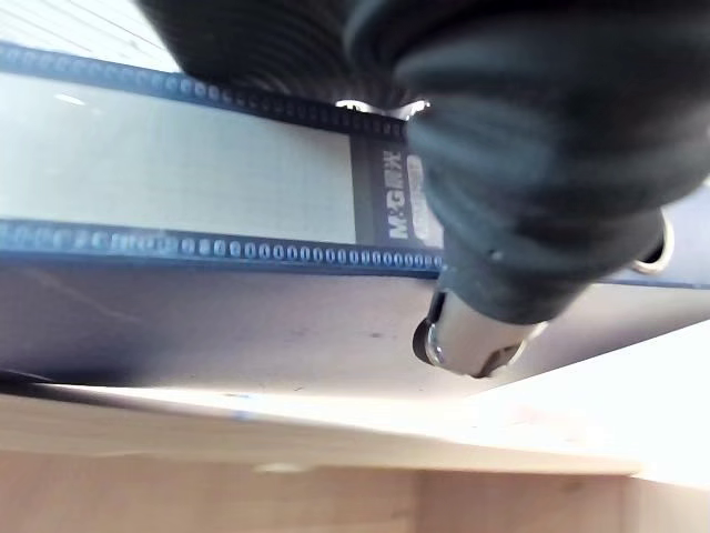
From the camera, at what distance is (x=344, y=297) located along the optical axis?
3.59 inches

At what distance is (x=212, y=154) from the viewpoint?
7.5 cm

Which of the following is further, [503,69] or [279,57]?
[279,57]

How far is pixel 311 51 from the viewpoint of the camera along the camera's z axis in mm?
68

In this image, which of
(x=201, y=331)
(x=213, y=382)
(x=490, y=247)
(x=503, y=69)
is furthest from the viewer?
(x=213, y=382)

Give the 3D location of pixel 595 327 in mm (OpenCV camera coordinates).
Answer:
(100, 22, 148)

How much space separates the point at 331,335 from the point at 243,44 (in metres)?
0.085

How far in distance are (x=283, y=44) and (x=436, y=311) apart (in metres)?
0.070

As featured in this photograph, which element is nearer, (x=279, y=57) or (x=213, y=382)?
(x=279, y=57)

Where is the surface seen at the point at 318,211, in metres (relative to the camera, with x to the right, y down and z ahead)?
(-0.011, -0.016, 0.080)

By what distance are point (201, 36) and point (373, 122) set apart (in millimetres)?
41

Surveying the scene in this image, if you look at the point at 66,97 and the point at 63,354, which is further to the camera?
the point at 63,354

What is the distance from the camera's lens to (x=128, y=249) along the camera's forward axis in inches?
2.66

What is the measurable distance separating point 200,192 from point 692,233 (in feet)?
0.558

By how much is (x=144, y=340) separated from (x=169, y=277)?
1.77 inches

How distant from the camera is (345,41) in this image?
59mm

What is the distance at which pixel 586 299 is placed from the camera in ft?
0.399

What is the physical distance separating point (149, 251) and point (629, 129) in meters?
0.083

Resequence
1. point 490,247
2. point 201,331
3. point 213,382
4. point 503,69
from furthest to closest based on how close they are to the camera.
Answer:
point 213,382 → point 201,331 → point 490,247 → point 503,69

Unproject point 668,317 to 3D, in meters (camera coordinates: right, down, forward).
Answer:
(0.130, 0.018, 0.146)

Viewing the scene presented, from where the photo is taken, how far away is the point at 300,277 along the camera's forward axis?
0.079 meters

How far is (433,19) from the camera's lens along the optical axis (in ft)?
0.145

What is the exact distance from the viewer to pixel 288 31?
6.3cm
